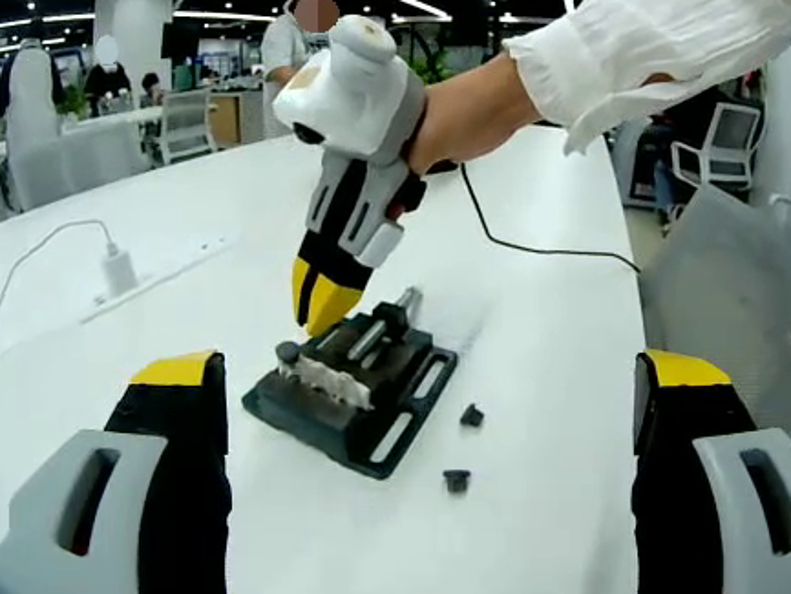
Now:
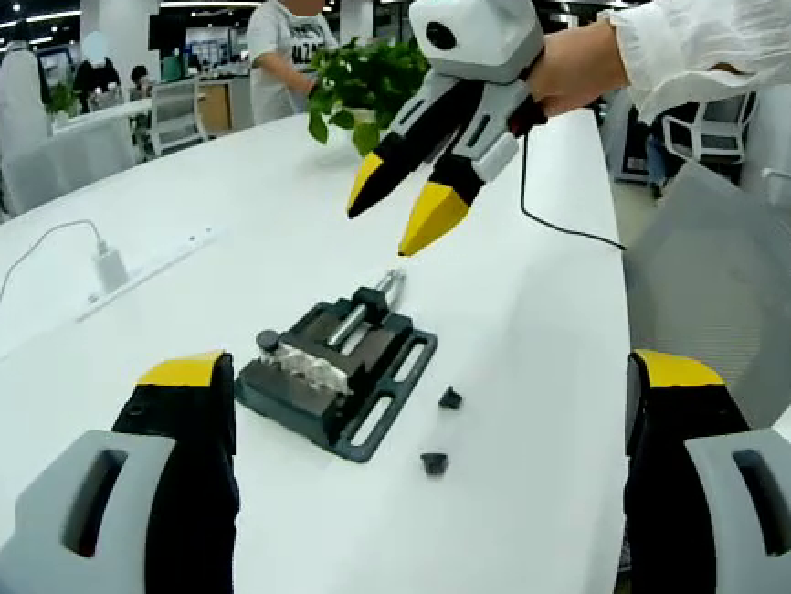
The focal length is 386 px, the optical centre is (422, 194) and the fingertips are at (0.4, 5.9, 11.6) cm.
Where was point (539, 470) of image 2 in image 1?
[561, 488]
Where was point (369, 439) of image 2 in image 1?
[390, 455]
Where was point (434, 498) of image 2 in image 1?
[456, 515]
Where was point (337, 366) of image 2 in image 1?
[358, 380]
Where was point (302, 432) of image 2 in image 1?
[321, 446]
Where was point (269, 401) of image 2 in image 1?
[286, 414]
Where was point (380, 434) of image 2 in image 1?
[401, 450]
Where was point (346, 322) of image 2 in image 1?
[366, 337]
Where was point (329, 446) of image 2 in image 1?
[349, 462]
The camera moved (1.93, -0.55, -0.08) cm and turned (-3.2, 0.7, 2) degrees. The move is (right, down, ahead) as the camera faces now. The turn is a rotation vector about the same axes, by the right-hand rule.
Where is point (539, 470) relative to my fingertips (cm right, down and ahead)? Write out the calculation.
In image 1: (561, 488)
Lens distortion: too large to triangulate
Depth ≈ 21.4 cm
Right of the camera ≈ 8.4 cm
Down from the camera ≈ 19.7 cm
Offset = (right, down, depth) - fingertips = (8.4, 19.7, 21.4) - (0.4, 5.9, 11.6) = (8.0, 13.8, 9.8) cm
Between the fingers? no
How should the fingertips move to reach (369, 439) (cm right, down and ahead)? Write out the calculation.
In image 1: (390, 455)
Lens distortion: too large to triangulate
Depth ≈ 23.9 cm
Right of the camera ≈ -3.8 cm
Down from the camera ≈ 17.9 cm
Offset = (right, down, depth) - fingertips = (-3.8, 17.9, 23.9) - (0.4, 5.9, 11.6) = (-4.2, 12.0, 12.3) cm
Between the fingers? no
